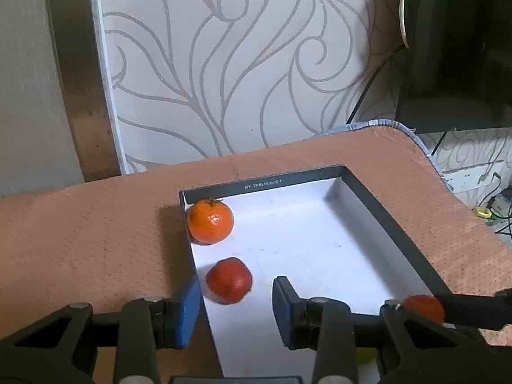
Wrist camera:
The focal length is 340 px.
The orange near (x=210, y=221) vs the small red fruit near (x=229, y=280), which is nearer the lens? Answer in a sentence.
Of the two, the orange near (x=210, y=221) and the small red fruit near (x=229, y=280), the one nearest the camera is the small red fruit.
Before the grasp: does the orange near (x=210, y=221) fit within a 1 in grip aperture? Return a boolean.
False
